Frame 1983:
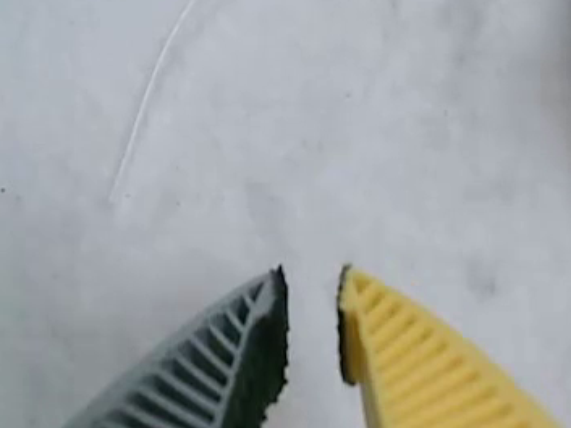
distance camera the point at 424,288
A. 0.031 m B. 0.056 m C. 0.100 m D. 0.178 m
D

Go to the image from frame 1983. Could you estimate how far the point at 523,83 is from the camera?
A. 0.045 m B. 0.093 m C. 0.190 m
C

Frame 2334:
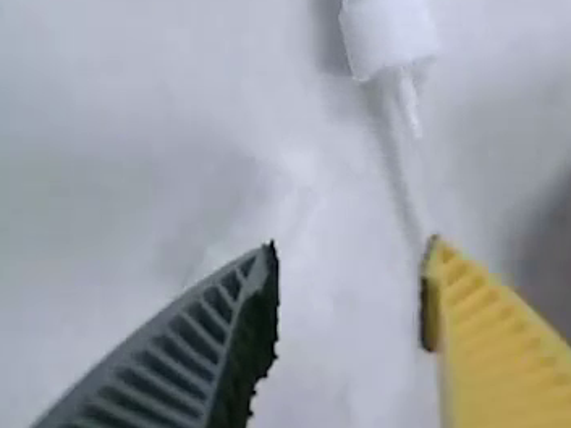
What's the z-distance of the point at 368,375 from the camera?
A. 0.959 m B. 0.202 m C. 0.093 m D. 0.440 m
B

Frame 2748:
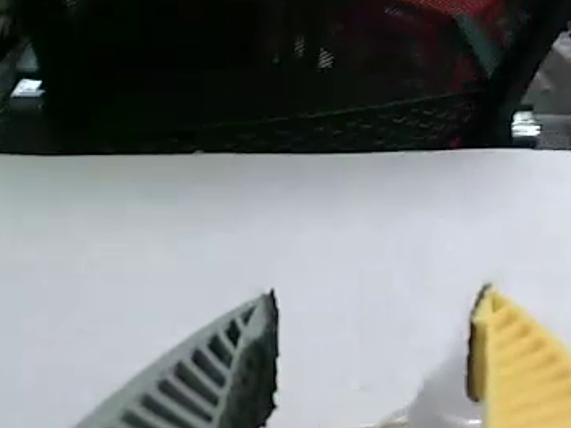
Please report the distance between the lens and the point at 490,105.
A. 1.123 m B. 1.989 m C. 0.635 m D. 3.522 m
C

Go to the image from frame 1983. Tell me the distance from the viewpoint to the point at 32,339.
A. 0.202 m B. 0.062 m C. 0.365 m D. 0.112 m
A

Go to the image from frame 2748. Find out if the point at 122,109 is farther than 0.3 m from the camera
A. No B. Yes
B

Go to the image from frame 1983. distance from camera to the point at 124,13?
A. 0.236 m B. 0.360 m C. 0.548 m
A

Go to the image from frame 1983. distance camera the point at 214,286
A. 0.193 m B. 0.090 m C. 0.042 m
A

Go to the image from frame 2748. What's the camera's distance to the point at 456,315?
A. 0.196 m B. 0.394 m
B

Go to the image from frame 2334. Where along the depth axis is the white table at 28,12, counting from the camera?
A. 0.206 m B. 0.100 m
A

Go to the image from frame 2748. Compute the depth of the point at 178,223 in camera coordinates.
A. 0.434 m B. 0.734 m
A

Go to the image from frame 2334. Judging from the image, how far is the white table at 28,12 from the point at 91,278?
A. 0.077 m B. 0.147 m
A

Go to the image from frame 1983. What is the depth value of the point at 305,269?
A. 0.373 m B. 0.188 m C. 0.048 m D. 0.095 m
B

